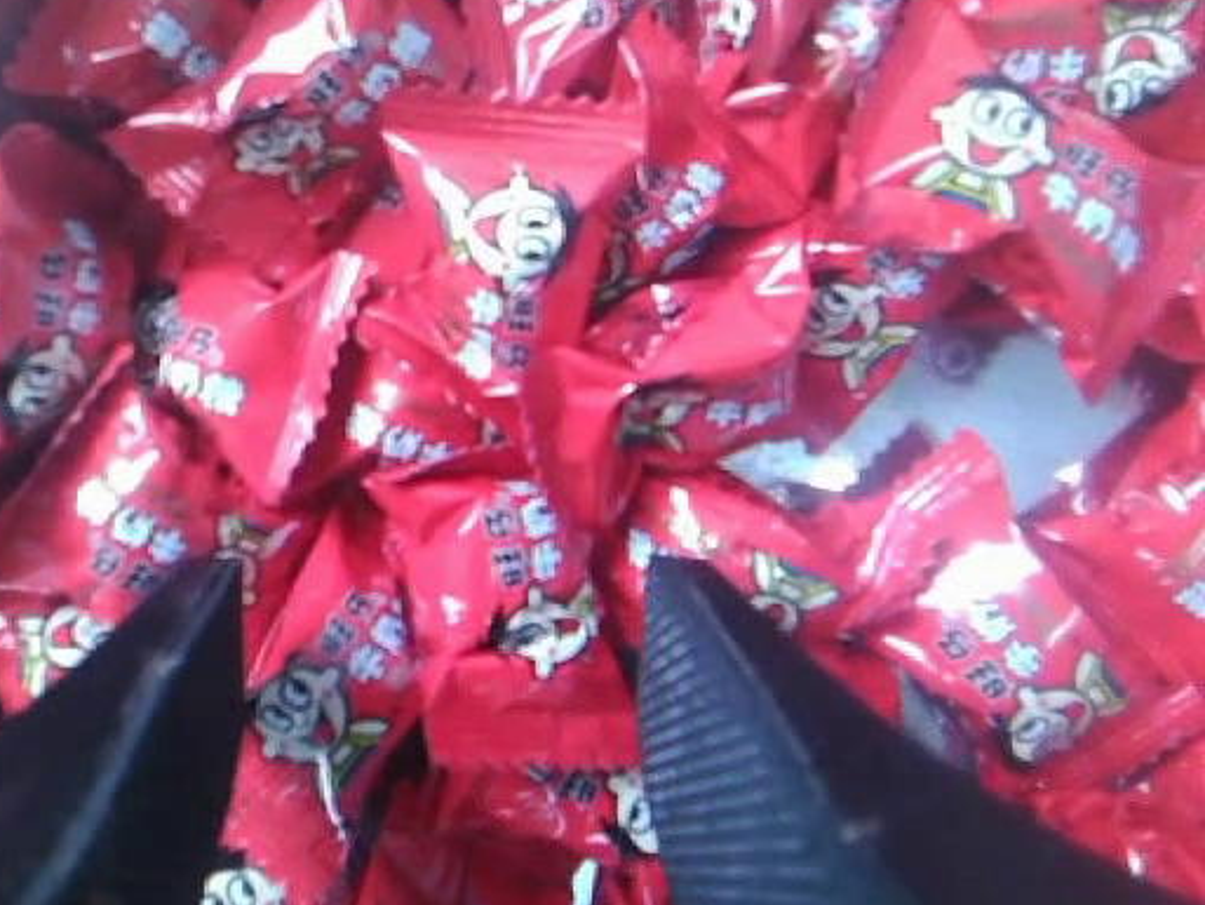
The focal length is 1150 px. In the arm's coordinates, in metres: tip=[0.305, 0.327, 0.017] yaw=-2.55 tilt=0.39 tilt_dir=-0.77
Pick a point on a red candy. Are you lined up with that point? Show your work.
Red candy: at (38, 313)
Where the gripper would land: (448, 622)
Error right in the image ≈ -0.047 m
Error up in the image ≈ 0.033 m
Image right, in the arm's axes = (cos(yaw), sin(yaw)) = (cos(-2.55), sin(-2.55)) = (-0.830, -0.558)
Image up, in the arm's axes = (-sin(yaw), cos(yaw)) = (0.558, -0.830)
Move = error right · image right + error up · image up = -0.047 · (-0.830, -0.558) + 0.033 · (0.558, -0.830) = (0.057, -0.001) m
Target = tip + move = (0.305, 0.327) + (0.057, -0.001) = (0.362, 0.326) m
Distance to move = √(0.057² + (-0.001)²) = 0.057 m
Lined up (within 0.02 m)? 0.057 ≥ 0.02, so no
